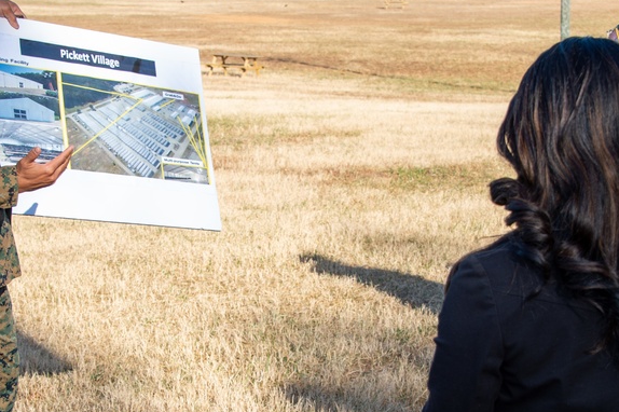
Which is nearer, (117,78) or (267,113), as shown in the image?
(117,78)

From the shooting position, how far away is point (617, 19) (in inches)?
2156

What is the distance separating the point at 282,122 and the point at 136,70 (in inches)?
570

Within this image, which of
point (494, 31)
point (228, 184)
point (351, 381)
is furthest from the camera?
point (494, 31)

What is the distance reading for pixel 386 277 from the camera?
26.5 feet

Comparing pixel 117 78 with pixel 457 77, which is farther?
pixel 457 77

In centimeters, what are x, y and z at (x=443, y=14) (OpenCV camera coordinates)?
(857, -1222, 6703)

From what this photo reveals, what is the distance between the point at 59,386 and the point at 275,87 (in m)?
23.2

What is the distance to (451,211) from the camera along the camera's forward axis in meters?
10.4

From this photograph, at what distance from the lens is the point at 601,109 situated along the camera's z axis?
1954 millimetres

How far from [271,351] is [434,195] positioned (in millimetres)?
5804

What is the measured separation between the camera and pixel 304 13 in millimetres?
68834

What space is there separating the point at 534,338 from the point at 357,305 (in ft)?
17.5

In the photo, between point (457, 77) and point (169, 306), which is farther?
point (457, 77)

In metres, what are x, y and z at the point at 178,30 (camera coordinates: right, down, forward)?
(-6.57, -8.78, 52.24)

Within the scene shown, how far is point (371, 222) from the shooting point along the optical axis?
10.0 m

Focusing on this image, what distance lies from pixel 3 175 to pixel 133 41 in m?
1.29

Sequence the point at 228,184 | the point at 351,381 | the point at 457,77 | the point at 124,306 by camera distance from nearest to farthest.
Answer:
the point at 351,381, the point at 124,306, the point at 228,184, the point at 457,77

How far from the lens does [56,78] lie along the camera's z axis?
4451mm

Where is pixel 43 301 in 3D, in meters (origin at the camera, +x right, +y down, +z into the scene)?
(-1.86, 0.67, 7.21)

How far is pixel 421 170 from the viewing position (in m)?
13.7

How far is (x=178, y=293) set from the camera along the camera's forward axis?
757cm

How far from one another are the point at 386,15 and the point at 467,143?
51.1 metres
